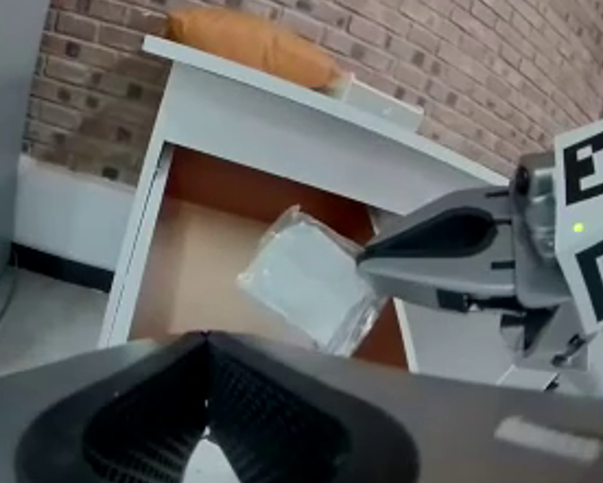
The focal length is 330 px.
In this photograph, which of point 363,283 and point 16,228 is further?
point 16,228

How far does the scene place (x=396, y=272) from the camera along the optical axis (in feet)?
0.722

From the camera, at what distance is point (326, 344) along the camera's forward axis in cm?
24.4

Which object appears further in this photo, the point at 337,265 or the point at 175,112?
the point at 175,112

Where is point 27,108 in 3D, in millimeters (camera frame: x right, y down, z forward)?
(-703, -331, 611)

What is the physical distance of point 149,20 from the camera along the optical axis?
61.7cm

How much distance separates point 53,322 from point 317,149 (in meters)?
0.850

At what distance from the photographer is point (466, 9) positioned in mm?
876

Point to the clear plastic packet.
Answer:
[313,285]

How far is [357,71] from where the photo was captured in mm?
863

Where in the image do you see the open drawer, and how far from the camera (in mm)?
(197, 241), 422 mm

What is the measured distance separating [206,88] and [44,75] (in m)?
0.684

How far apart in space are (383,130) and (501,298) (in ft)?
0.564

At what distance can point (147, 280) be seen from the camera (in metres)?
0.351

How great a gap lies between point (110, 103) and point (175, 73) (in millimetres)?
597

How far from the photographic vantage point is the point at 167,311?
34.9 centimetres

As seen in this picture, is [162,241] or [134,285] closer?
[134,285]

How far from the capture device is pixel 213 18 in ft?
1.770

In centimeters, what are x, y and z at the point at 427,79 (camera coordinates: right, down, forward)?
(40.8, -47.5, 94.9)
